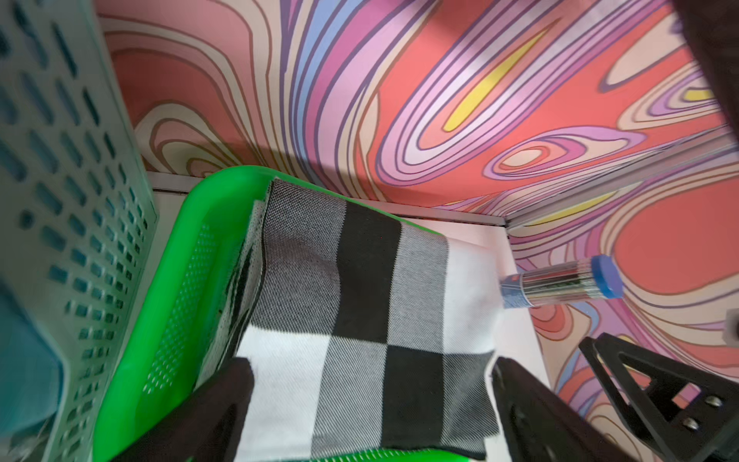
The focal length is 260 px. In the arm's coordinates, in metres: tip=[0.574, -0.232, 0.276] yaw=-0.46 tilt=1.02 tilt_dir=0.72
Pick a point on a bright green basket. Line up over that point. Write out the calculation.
Bright green basket: at (157, 371)
Where the gripper would land: (271, 364)
Offset right in the picture ≈ -0.079 m
Offset up in the picture ≈ -0.005 m
Picture right, in the arm's axes = (cos(yaw), sin(yaw)) = (cos(-0.46), sin(-0.46)) = (0.896, -0.444)
Picture up, in the arm's axes = (-sin(yaw), cos(yaw)) = (0.444, 0.896)
Move = offset right · picture right + offset up · picture up = -0.079 · (0.896, -0.444) + (-0.005) · (0.444, 0.896) = (-0.073, 0.031) m
Goal = tip + move = (0.574, -0.232) + (-0.073, 0.031) = (0.501, -0.201) m
Length of the move = √((-0.073)² + 0.031²) = 0.079 m
Lined up before moving (within 0.02 m)? 0.079 ≥ 0.02, so no
